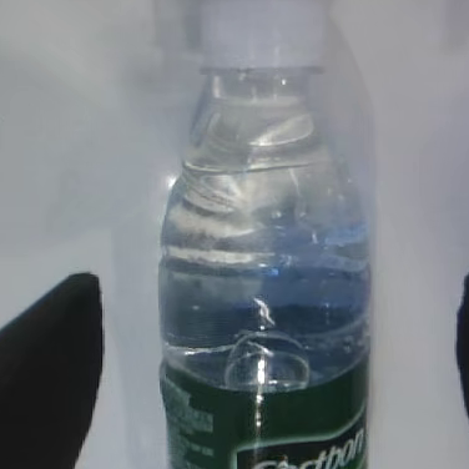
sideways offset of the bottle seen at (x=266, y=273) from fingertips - 0.003 m left
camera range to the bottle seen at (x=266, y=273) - 0.153 m
